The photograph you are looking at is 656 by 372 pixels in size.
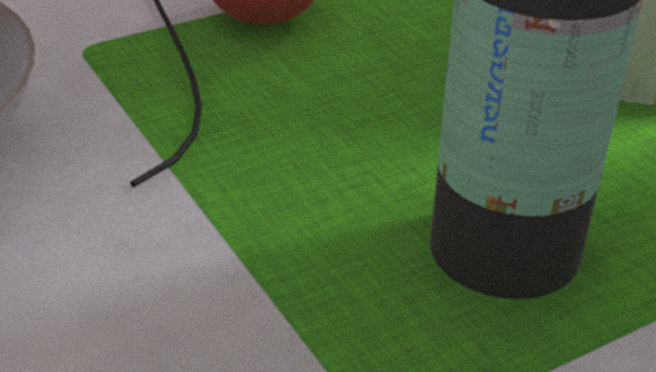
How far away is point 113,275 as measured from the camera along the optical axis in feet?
1.23

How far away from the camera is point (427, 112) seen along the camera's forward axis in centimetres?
46.9

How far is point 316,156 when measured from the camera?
1.440 ft

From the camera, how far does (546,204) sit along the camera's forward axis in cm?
33.9

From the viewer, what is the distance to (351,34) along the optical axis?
53.1 centimetres

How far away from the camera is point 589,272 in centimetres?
37.9

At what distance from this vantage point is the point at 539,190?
13.20 inches

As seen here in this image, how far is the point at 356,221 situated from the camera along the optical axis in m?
0.40

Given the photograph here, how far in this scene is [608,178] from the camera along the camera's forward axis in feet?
1.41
